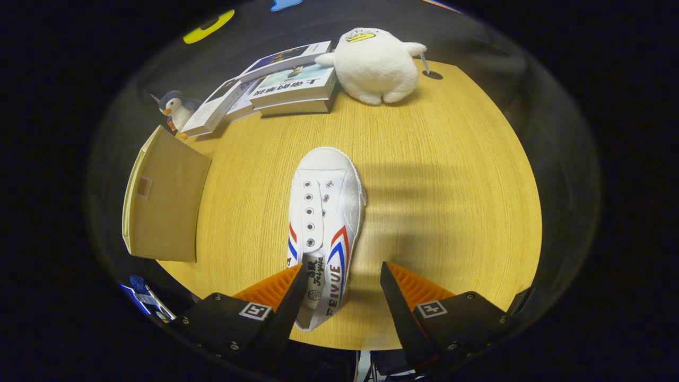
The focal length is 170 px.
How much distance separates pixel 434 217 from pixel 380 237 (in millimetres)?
80

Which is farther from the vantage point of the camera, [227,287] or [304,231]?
[227,287]

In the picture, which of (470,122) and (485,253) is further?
(470,122)

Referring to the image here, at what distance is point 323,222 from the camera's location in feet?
0.576

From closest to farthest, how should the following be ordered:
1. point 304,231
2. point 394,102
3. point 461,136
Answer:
point 304,231, point 461,136, point 394,102

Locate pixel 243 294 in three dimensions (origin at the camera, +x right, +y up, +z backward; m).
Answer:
(-0.068, -0.074, -0.085)

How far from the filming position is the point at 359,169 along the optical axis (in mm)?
246

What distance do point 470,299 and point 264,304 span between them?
0.403ft

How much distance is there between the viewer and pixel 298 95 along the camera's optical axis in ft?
0.807

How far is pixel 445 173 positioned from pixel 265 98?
34.6 cm

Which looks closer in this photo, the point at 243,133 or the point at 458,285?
the point at 458,285

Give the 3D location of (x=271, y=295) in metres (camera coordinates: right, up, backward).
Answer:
(-0.048, -0.073, -0.090)

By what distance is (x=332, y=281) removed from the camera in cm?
15.3

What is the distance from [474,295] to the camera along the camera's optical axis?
6.6cm

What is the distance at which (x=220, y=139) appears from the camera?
1.107ft

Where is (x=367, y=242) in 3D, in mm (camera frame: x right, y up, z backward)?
(29, -65, -212)

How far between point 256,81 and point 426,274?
26.53 inches

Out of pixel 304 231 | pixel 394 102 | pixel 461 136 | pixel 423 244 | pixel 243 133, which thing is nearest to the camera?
pixel 304 231

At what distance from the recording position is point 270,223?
242 millimetres

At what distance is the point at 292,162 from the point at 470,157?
0.985 ft

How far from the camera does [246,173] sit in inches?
11.07

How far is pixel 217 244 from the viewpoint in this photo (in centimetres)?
24.5

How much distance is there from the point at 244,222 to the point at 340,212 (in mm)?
179
